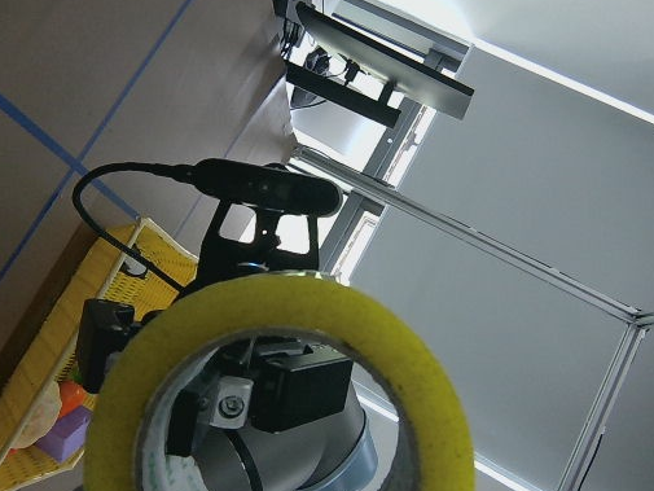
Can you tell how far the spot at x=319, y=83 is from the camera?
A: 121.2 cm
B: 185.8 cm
A
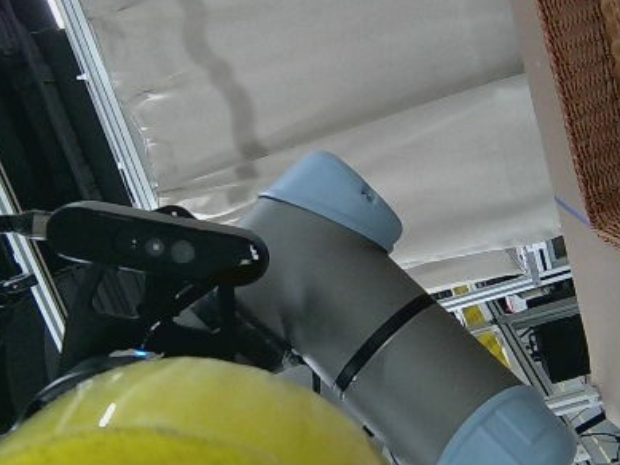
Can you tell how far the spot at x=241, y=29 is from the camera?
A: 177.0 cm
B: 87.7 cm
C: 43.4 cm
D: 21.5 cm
A
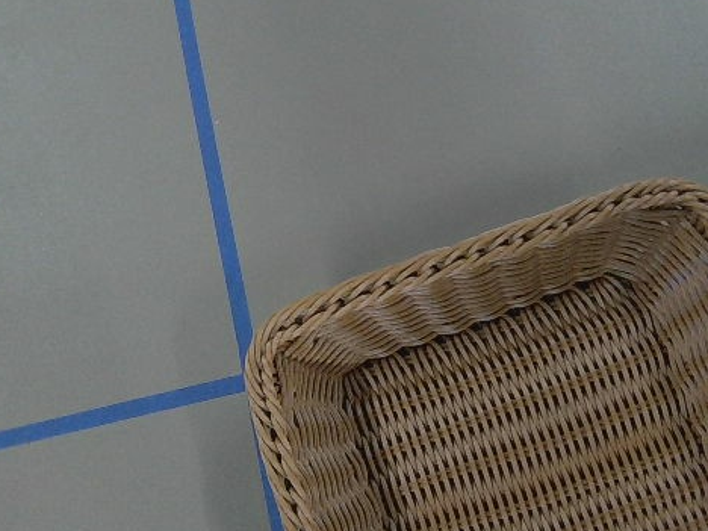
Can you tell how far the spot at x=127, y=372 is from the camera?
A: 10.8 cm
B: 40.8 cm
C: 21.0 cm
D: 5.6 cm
B
